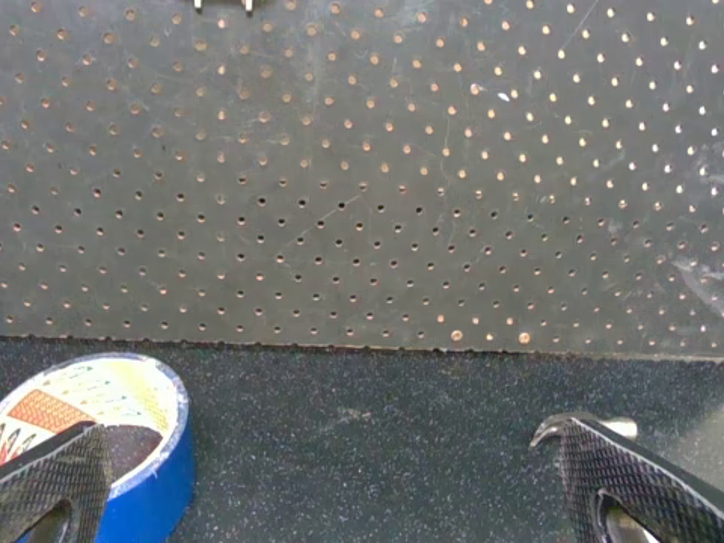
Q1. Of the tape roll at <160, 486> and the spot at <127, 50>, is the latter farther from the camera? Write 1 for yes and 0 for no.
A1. 1

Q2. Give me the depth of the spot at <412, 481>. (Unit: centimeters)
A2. 26.8 cm

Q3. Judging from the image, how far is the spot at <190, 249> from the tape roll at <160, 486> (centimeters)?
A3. 15.6 cm

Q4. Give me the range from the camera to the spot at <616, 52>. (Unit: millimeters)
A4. 311 mm

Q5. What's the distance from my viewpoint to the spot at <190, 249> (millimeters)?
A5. 318 mm

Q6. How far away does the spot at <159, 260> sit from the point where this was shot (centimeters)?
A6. 31.8 cm

